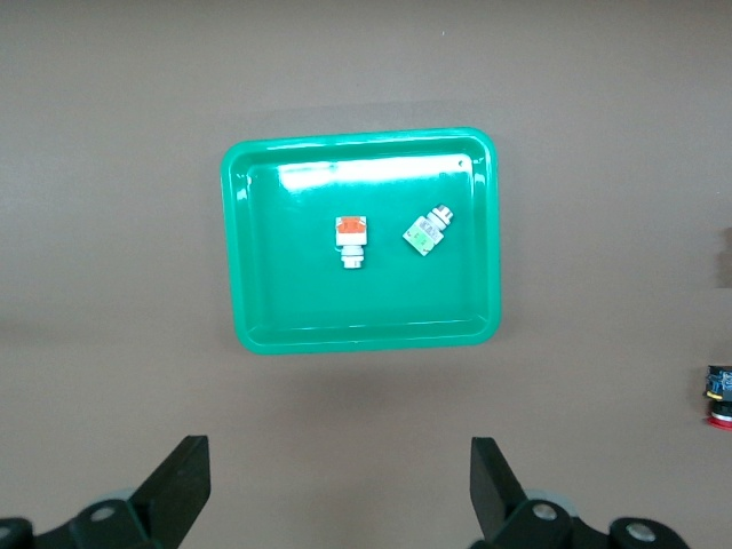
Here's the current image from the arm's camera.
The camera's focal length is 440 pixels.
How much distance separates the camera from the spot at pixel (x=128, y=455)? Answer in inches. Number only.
24.1
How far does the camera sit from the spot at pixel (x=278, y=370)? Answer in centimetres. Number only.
59.2
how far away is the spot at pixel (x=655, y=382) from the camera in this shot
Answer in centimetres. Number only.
58.1
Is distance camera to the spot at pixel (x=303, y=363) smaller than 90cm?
Yep
